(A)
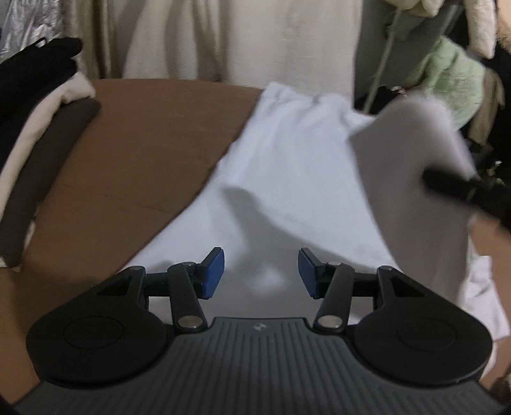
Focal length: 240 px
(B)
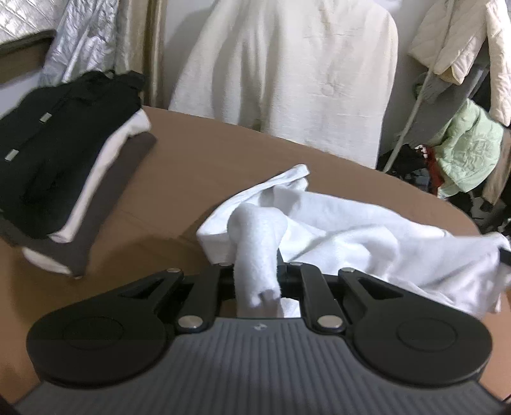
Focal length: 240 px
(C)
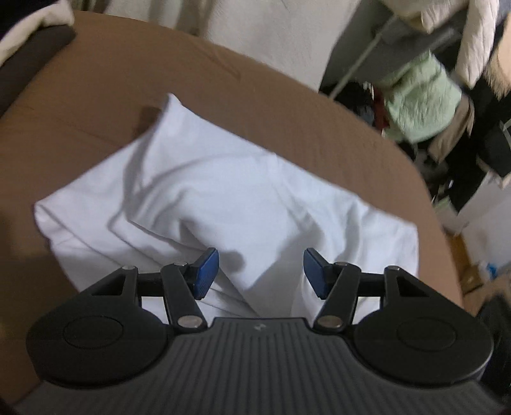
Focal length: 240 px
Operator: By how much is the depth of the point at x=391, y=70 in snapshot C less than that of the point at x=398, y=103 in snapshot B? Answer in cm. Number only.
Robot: 13.5
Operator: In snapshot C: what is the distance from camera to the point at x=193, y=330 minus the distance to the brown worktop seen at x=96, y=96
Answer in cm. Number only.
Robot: -20.9
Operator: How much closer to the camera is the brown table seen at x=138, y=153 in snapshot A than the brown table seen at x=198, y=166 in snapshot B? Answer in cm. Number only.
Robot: 9.3
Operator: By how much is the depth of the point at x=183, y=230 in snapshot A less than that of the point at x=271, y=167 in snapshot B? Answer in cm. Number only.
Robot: 22.6
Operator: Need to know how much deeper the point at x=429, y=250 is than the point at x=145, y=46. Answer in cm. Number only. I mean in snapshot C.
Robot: 15.9
